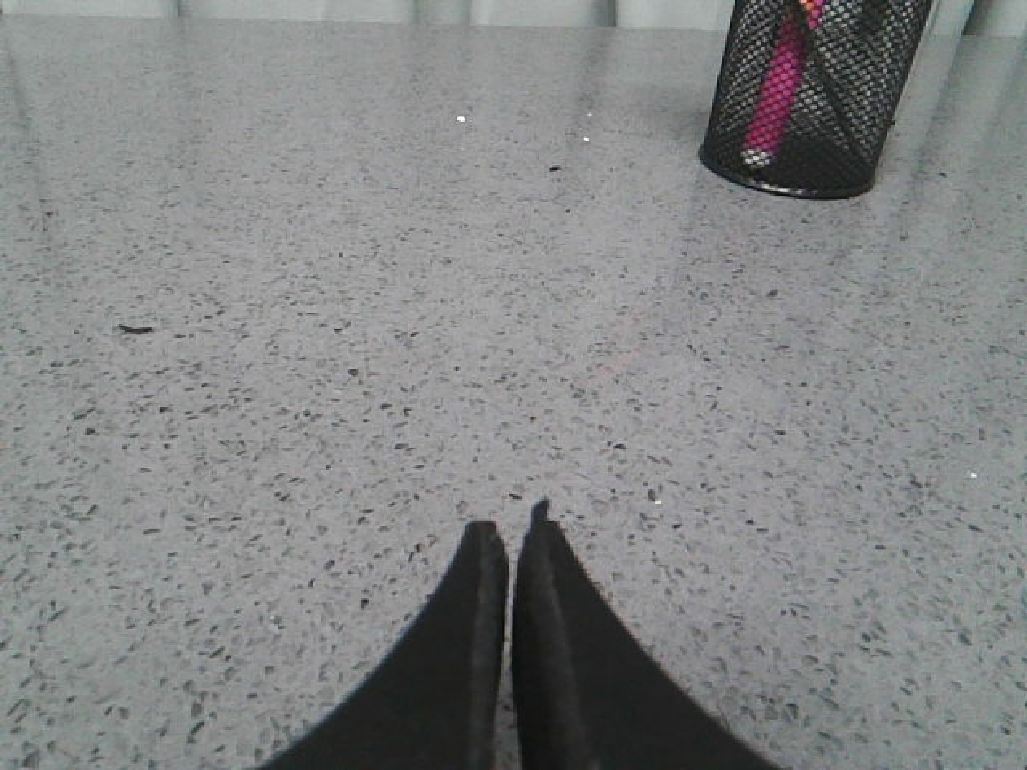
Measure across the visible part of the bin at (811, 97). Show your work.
True size ~ 7.3 cm
Edges: (720, 66), (895, 106)
Size in pixels = sqrt((895 - 720)**2 + (106 - 66)**2) = 180 px
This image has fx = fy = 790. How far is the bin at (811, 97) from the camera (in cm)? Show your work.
Distance from the camera = focal length * true size / size in pixels = 790 * 7.3 / 180 = 32.0 cm
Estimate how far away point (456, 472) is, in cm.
19.1
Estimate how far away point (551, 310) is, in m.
0.26
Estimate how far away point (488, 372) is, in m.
0.23
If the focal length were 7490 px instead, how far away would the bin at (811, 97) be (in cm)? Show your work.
Distance from the camera = focal length * true size / size in pixels = 7490 * 7.3 / 180 = 303.8 cm
